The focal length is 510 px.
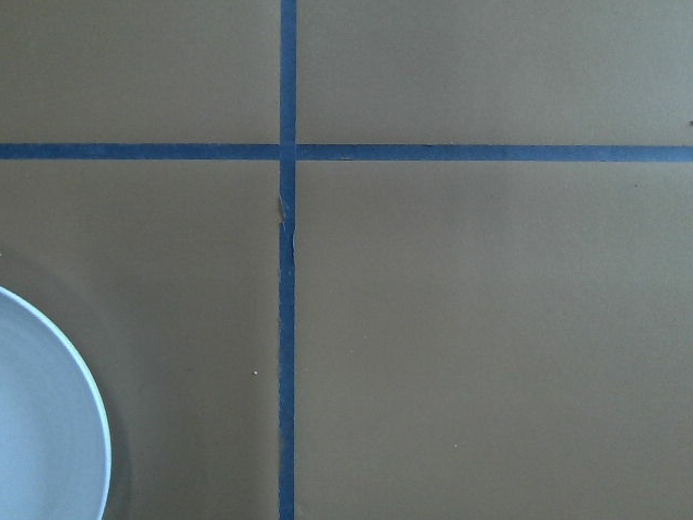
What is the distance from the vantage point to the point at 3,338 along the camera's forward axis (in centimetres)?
31.5

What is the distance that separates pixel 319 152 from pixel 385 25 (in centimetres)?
9.0

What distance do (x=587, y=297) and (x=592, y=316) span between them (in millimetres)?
13

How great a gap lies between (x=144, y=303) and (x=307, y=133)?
0.492ft

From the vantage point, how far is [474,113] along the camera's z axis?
32.2cm

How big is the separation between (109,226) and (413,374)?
216 millimetres

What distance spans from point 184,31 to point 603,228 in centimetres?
29.6

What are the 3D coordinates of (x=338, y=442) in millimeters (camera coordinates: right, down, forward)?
(-5, 119, 328)

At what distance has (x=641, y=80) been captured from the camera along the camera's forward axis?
324mm

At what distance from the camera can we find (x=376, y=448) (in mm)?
328

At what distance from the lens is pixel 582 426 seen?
13.00 inches

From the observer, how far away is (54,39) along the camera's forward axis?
0.317m

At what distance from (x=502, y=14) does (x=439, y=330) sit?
206 millimetres

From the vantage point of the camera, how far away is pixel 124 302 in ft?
1.058

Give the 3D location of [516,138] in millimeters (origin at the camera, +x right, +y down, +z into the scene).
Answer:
(109, -78, 323)

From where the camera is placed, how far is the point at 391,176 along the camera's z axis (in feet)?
1.060

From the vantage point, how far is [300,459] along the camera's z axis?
32.8 cm

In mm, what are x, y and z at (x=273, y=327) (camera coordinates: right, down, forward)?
(-47, 43, 325)
